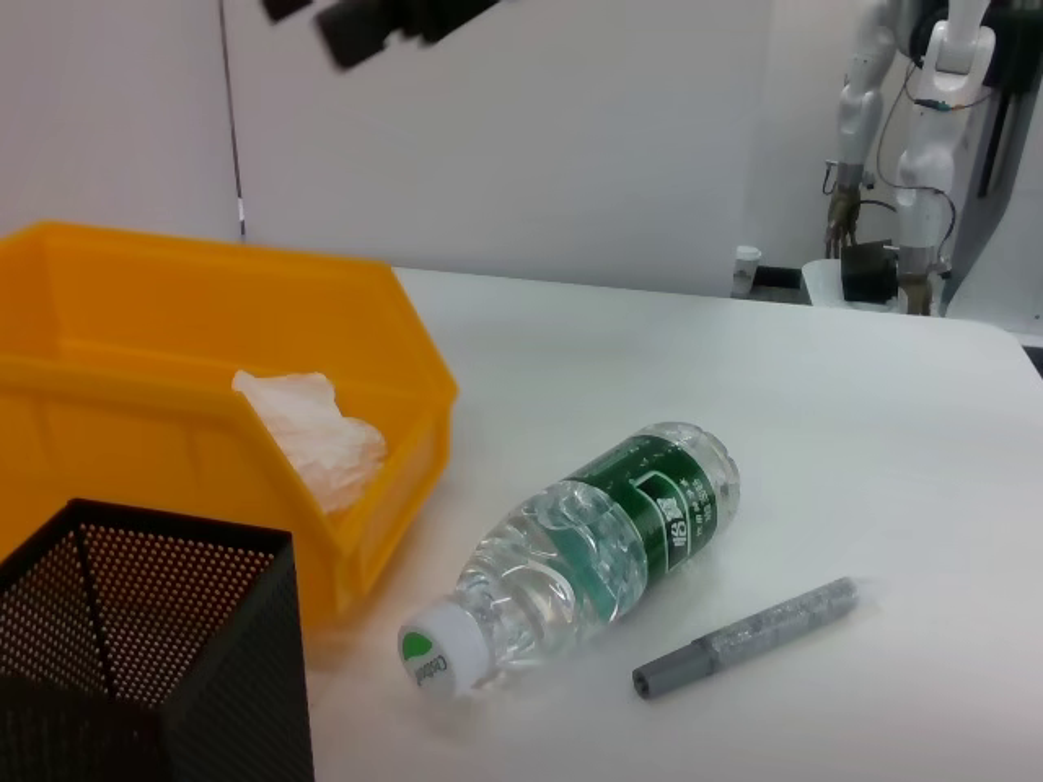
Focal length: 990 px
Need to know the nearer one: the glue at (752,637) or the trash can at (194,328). the glue
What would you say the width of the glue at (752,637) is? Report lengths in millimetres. 15mm
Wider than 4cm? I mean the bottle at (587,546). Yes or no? yes
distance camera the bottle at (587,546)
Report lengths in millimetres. 384mm
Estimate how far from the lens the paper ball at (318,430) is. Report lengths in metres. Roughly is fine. 0.45m
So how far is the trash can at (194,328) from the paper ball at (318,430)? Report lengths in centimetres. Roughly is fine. 9cm
